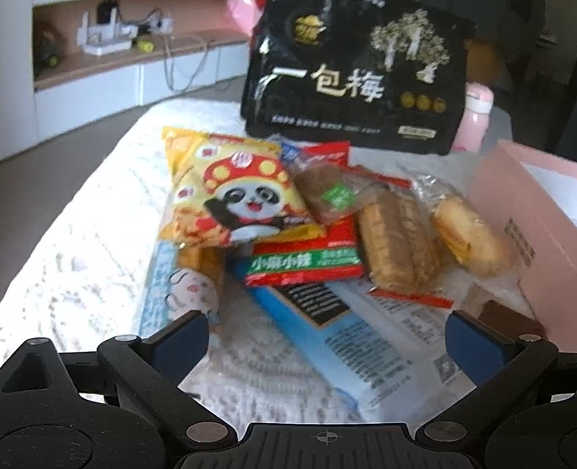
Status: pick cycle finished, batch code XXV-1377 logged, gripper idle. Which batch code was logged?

XXV-1377

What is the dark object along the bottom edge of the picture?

It is the gripper, with two fingers reaching up toward the table.

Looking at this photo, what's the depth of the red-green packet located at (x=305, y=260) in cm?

roughly 22.6 centimeters

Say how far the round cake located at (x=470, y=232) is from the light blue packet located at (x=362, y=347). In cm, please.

roughly 11.7 centimeters

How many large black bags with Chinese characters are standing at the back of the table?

There is one large black bag at the back of the table.

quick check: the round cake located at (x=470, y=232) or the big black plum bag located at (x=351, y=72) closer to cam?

the round cake

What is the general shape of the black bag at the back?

Roughly rectangular

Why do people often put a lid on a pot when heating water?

A lid keeps the heat in, so the water boils sooner.

